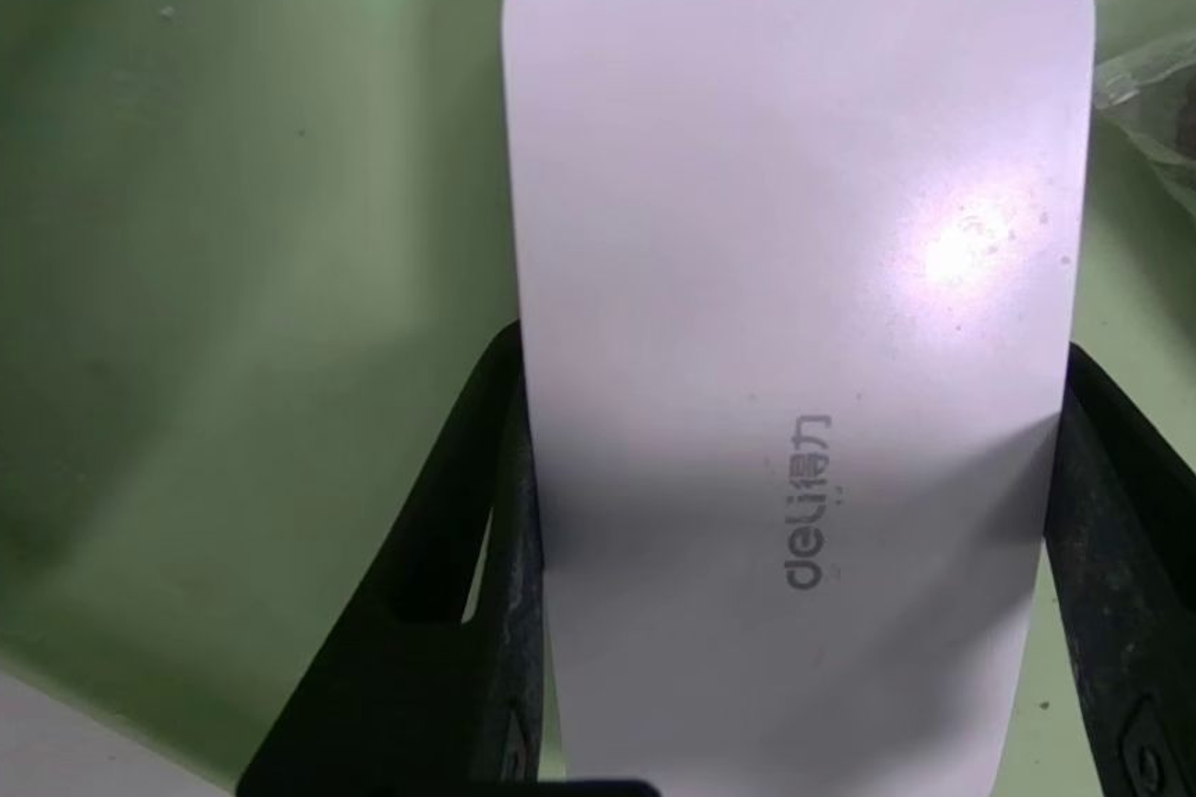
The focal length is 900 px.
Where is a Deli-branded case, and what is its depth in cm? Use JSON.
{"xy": [789, 332], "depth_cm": 10.1}
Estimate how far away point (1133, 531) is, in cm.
9.3
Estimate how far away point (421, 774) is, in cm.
6.9
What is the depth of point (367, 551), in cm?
13.5
